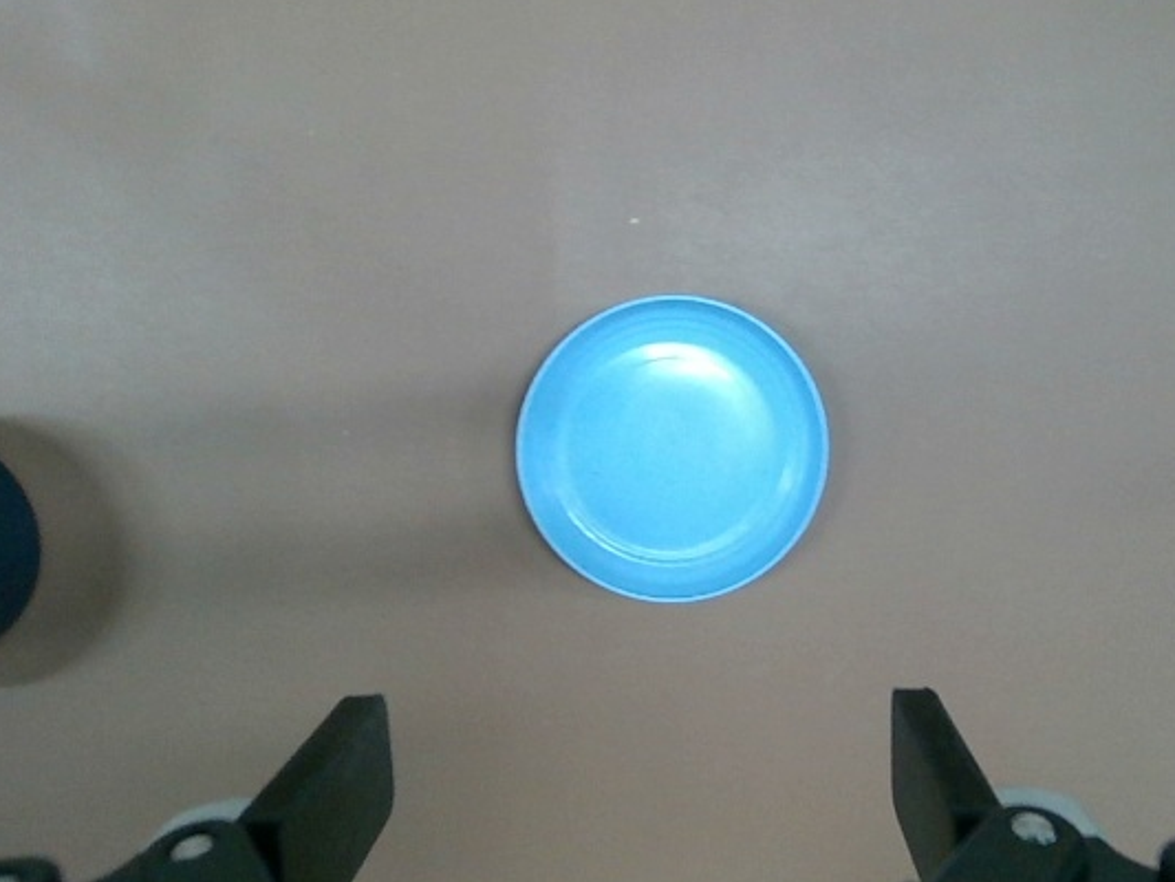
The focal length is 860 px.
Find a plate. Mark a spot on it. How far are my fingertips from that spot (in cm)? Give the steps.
Where the fingertips would meet: at (641, 706), depth ≈ 16.4 cm
Plate: at (671, 431), depth ≈ 55.1 cm
Forward = object depth − fingertip depth = 55.1 − 16.4 = 38.7 cm
Right of the fingertips ≈ -0.6 cm
Down from the fingertips ≈ -3.7 cm
Total distance = √(forward² + right² + down²) = √(38.7² + (-0.6)² + (-3.7)²) = 38.9 cm
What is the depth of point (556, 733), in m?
0.58
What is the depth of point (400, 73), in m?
0.53
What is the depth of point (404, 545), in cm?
55.8
